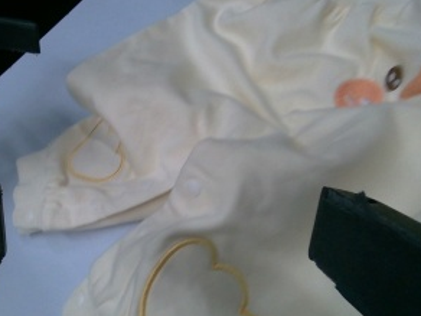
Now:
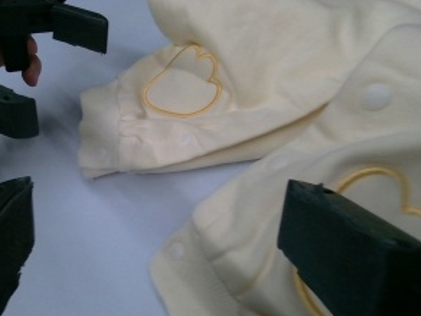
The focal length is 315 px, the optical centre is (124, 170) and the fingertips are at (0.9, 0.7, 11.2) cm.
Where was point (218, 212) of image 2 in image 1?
[105, 269]
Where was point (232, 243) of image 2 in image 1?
[108, 295]
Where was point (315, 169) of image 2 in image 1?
[155, 240]
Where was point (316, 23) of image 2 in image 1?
[180, 115]
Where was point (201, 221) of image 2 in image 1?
[93, 276]
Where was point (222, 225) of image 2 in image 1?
[104, 280]
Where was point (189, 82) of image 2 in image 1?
[102, 152]
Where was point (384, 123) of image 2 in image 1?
[199, 206]
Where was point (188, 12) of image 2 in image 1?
[93, 101]
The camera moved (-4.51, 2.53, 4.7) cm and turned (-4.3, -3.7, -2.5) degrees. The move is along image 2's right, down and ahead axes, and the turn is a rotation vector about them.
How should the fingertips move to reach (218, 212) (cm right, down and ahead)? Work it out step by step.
In image 1: (105, 269)
Lens distortion: small
With the camera's turn undone = (105, 269) rotated by (4.3, 3.7, 2.5) degrees = (122, 243)
Parallax in x = 122 − 218 = -96 px
Pixels from centre = 122 − 124 = -2 px
Depth = (focal length × move right − pixels from centre × move ahead) / parallax = (315 × (-4.51) − (-2) × 4.7) / (-96) = (-1420.65 − (-9.4)) / (-96) = -1411.25 / (-96) = 14.7 cm
Right of the camera = (x − centre x) × depth / focal length = (218 − 124) × 14.7 / 315 = 4.4 cm
Down from the camera = (y − centre y) × depth / focal length = (212 − 170) × 14.7 / 315 = 2.0 cm
From the fingertips = (right, down, depth) − fingertips = (4.4, 2.0, 14.7) − (0.9, 0.7, 11.2) = (3.5, 1.3, 3.5) cm
If I closed now, would that point be between the fingertips? no
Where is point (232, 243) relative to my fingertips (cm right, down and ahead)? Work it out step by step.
In image 1: (108, 295)
Lens distortion: small
With the camera's turn undone = (108, 295) rotated by (4.3, 3.7, 2.5) degrees = (124, 268)
Parallax in x = 124 − 232 = -108 px
Pixels from centre = 124 − 124 = 0 px
Depth = (focal length × move right − pixels from centre × move ahead) / parallax = (315 × (-4.51) − 0 × 4.7) / (-108) = (-1420.65 − 0) / (-108) = -1420.65 / (-108) = 13.2 cm
Right of the camera = (x − centre x) × depth / focal length = (232 − 124) × 13.2 / 315 = 4.5 cm
Down from the camera = (y − centre y) × depth / focal length = (243 − 170) × 13.2 / 315 = 3.1 cm
From the fingertips = (right, down, depth) − fingertips = (4.5, 3.1, 13.2) − (0.9, 0.7, 11.2) = (3.6, 2.4, 2.0) cm
If I closed now, would that point be between the fingertips? no
